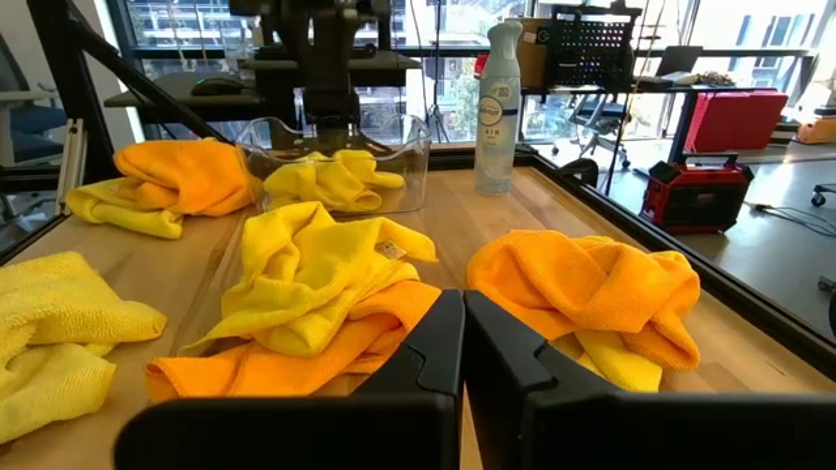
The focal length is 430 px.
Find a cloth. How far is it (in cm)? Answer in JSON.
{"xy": [588, 287], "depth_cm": 34.2}
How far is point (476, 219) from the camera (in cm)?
58.3
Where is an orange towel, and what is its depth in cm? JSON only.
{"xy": [187, 175], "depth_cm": 55.2}
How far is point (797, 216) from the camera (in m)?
2.762
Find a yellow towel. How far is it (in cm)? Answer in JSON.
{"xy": [337, 182], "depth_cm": 54.6}
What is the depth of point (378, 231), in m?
0.381
